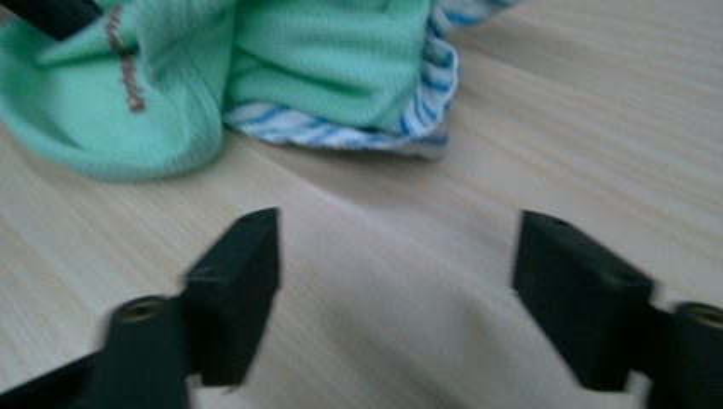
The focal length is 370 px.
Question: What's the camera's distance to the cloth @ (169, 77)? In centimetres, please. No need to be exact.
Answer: It's about 15 cm away.

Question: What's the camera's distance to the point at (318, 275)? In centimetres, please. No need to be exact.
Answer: It's about 13 cm away.

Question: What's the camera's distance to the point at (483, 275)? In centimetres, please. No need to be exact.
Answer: It's about 13 cm away.

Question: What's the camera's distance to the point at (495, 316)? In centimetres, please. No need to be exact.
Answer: It's about 12 cm away.

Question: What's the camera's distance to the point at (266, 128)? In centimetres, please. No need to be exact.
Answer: It's about 16 cm away.

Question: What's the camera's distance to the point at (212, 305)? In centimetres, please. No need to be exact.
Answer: It's about 6 cm away.

